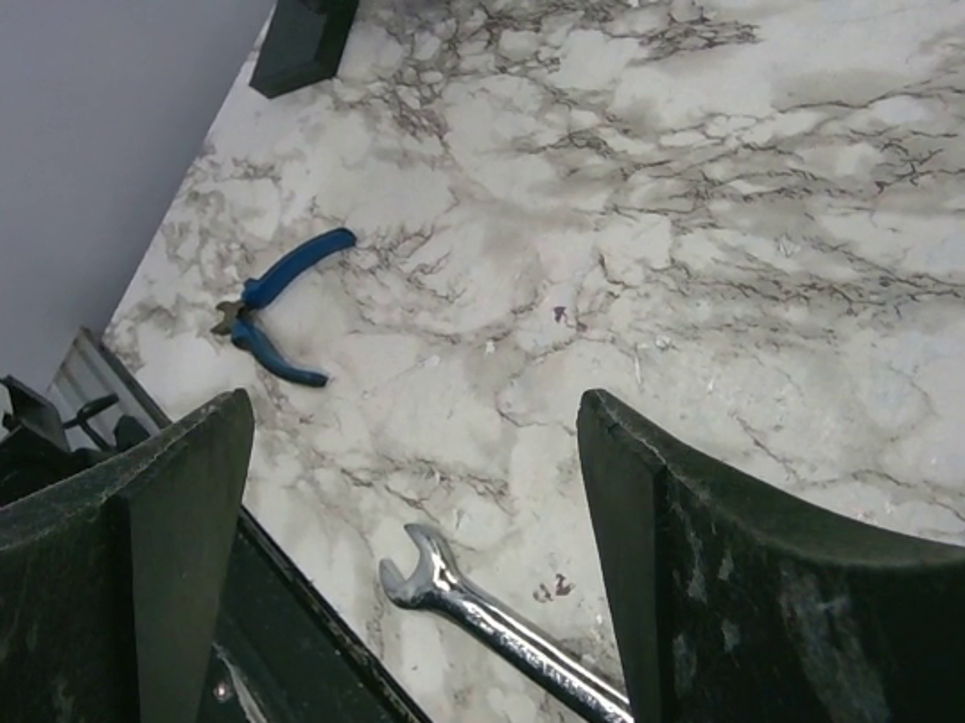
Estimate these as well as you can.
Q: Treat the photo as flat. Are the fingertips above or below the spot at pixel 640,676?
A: above
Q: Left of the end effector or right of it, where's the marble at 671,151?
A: right
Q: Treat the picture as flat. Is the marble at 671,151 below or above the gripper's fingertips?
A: above
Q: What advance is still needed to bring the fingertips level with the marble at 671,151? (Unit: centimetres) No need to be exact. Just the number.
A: 22
